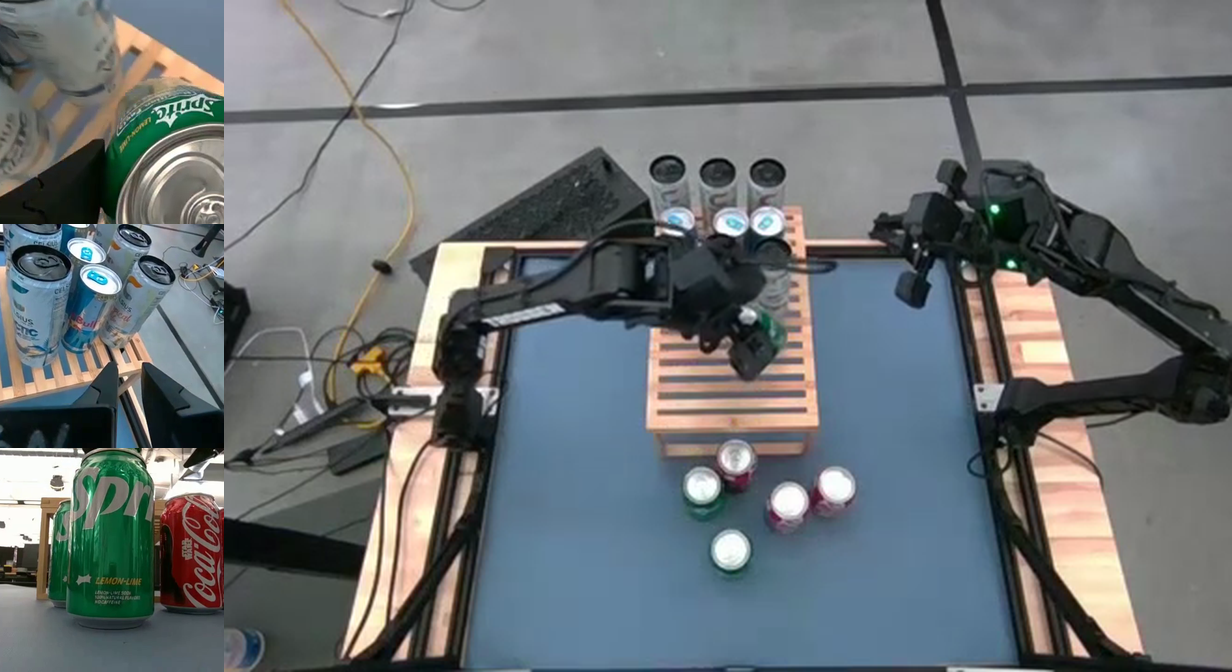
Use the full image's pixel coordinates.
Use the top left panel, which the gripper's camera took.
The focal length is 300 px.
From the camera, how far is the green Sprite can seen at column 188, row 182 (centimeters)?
Maybe 8.9 centimeters.
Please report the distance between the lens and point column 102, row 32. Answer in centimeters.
Somewhere near 15.0 centimeters.
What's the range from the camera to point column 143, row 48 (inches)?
The camera is 11.6 inches from point column 143, row 48.
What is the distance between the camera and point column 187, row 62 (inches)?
That's 11.1 inches.
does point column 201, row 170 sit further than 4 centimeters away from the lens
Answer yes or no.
Yes.
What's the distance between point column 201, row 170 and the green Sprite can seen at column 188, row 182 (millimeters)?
It comes to 5 millimeters.
